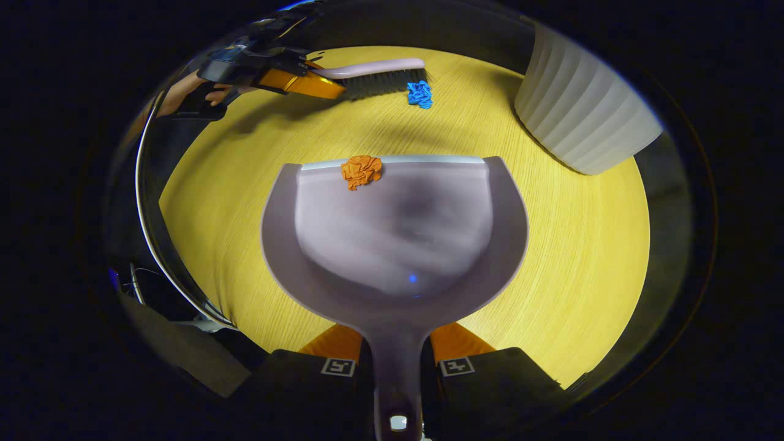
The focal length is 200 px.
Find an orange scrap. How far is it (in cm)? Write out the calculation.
Pixel: (361, 170)
Edge pixels: (343, 178), (381, 161)
Apparent size = √((381 - 343)² + (178 - 161)²) = 42 px
Real size ≈ 4.0 cm
Distance from the camera = focal length · real size / apparent size = 200 · 4.0 / 42 = 19.0 cm
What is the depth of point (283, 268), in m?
0.130
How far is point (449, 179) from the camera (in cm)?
18.1
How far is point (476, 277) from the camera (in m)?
0.146
